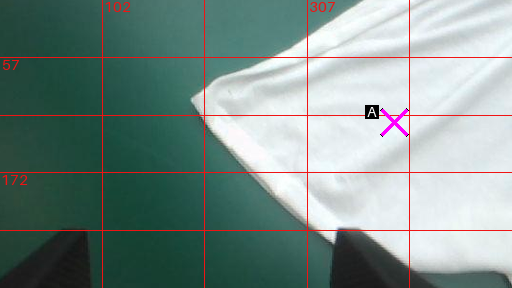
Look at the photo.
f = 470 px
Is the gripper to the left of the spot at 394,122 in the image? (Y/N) Y
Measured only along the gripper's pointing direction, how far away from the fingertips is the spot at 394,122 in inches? Approximately 10.4 inches
